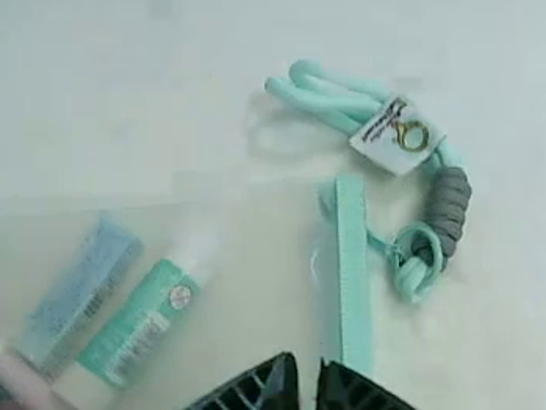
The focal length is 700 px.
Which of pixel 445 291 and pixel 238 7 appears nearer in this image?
pixel 445 291

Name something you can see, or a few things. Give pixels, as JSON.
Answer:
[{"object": "mint cord", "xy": [362, 111]}]

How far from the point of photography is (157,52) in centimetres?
35.4

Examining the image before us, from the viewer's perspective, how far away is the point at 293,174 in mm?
304

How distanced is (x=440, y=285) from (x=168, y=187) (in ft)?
0.410

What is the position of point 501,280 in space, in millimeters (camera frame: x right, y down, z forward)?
(87, 29, 263)

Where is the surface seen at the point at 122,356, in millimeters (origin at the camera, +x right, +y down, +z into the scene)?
(-55, 56, 262)

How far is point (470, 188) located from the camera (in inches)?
11.02

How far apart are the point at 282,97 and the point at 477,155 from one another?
0.294 ft

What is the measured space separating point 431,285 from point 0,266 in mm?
179

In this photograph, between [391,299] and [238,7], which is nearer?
[391,299]

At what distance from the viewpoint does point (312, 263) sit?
0.281 meters

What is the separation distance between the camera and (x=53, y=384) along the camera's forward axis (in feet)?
0.877

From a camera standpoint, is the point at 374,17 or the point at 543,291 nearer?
the point at 543,291

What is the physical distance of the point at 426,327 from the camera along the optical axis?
25.9 cm

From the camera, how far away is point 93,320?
28.5cm

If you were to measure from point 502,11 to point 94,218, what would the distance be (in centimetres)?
20.7

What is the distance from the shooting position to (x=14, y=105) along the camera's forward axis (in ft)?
1.158
